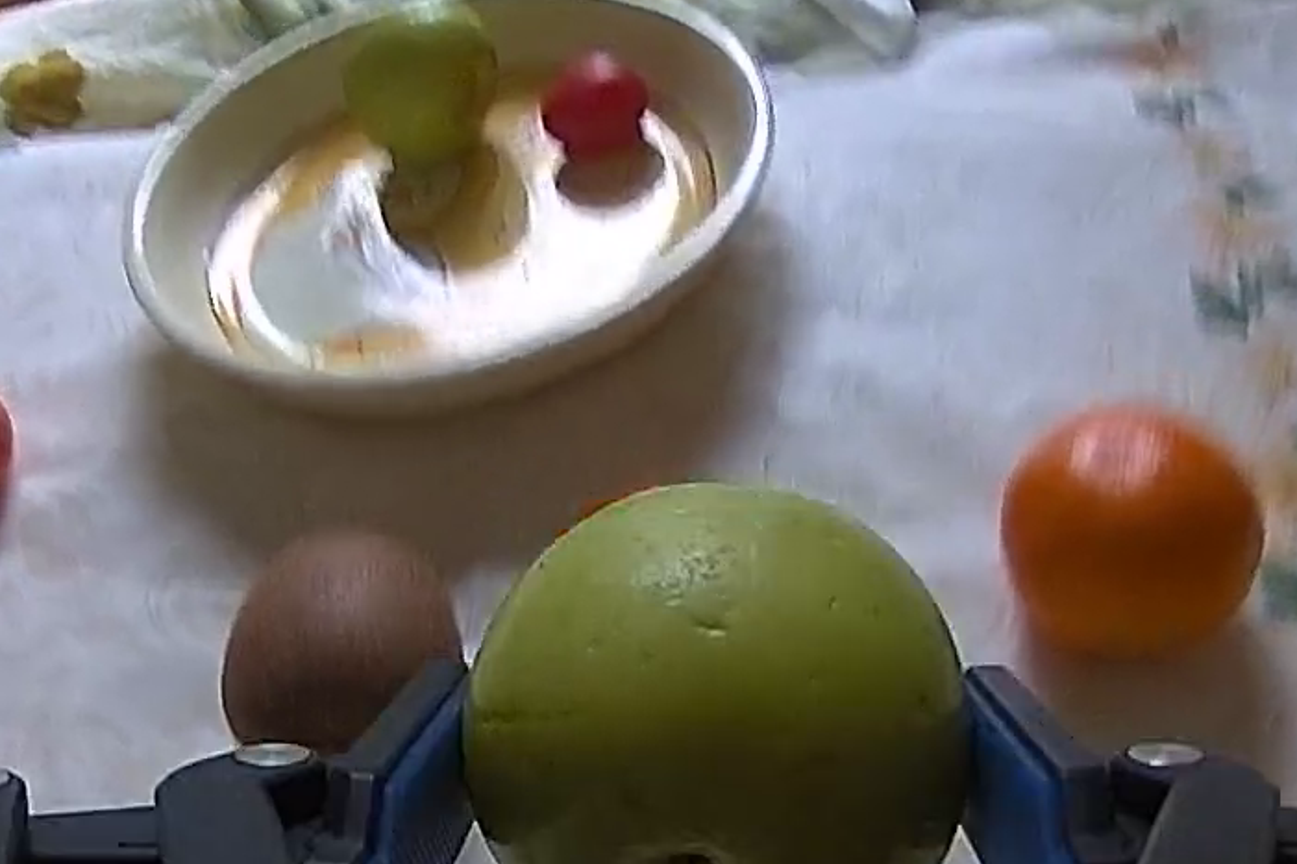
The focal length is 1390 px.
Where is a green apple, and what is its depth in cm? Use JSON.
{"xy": [713, 716], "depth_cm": 11.1}
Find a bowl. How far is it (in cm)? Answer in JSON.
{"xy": [200, 241], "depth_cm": 41.3}
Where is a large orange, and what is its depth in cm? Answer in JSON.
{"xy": [1125, 524], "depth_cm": 27.3}
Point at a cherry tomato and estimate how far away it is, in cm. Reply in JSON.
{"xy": [600, 98], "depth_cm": 42.5}
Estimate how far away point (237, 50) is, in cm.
84.6
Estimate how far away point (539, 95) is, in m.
0.461
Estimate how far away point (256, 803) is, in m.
0.090
